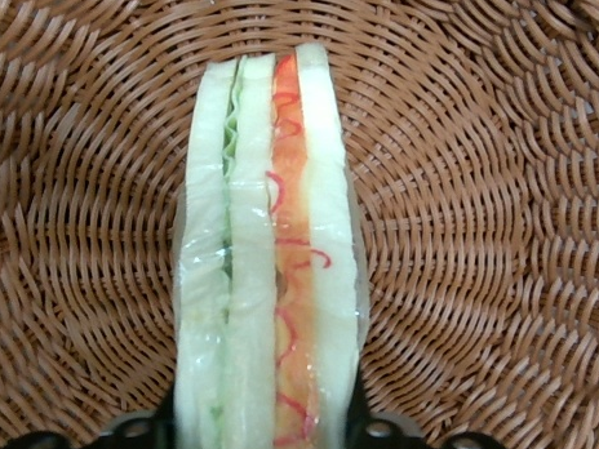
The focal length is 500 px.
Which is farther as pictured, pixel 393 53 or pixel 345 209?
pixel 393 53

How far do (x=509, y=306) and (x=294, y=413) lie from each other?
0.14 metres

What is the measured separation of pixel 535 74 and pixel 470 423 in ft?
0.50

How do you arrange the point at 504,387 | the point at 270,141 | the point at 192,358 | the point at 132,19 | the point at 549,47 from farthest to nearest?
the point at 504,387, the point at 132,19, the point at 549,47, the point at 270,141, the point at 192,358

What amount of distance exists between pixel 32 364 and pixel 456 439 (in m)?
0.18

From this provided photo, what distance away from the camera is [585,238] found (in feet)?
0.65

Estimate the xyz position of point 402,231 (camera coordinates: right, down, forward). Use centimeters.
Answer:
(4.5, 0.3, 21.8)

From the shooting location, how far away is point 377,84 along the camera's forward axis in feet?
0.68

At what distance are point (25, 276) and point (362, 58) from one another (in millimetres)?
170

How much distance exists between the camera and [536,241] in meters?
0.22

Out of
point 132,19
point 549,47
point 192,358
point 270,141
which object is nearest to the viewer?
point 192,358

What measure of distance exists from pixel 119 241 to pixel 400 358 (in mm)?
136

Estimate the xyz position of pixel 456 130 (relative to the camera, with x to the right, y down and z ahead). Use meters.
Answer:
(0.066, -0.039, 0.209)

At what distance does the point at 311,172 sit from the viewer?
5.67 inches

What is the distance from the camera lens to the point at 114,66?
20.1cm

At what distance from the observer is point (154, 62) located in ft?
0.67

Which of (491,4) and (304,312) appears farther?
(491,4)

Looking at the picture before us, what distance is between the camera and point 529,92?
194 mm

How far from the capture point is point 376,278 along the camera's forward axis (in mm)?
221

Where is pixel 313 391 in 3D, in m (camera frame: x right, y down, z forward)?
(0.003, 0.041, 0.122)

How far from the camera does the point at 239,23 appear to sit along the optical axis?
19.9 centimetres

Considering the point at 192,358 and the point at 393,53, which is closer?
the point at 192,358

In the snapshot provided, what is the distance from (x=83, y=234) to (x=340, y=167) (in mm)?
127
